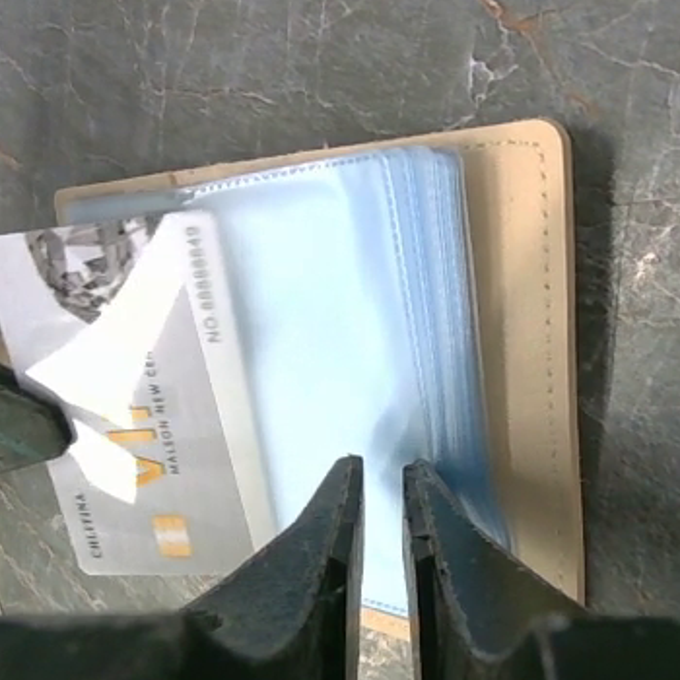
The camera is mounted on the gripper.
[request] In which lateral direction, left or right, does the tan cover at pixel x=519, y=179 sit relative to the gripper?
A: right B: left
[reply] A
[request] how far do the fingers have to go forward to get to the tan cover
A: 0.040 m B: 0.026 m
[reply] B
